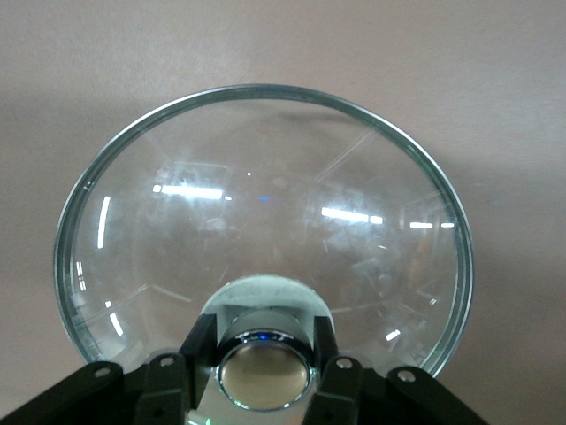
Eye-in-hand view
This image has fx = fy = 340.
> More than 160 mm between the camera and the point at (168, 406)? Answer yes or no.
No
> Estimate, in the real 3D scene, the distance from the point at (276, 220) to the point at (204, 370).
Around 116 mm.
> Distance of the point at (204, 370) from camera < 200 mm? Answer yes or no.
Yes
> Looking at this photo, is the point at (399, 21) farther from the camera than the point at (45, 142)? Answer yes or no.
No
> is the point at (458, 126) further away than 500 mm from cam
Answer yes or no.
No
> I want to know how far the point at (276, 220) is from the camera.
The depth is 234 mm.
